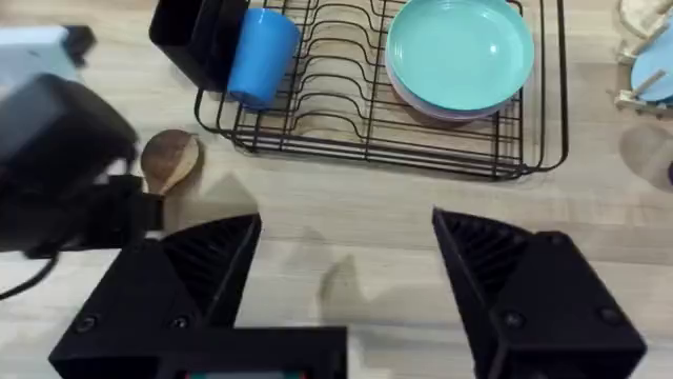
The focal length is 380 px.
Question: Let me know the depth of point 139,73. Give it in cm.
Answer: 54.5 centimetres

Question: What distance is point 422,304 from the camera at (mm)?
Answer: 443 millimetres

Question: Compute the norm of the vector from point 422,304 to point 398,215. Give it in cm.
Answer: 10.8 centimetres

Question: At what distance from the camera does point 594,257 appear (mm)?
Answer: 452 millimetres

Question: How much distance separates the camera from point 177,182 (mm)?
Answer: 484 millimetres

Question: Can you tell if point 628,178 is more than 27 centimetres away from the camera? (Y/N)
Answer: Y

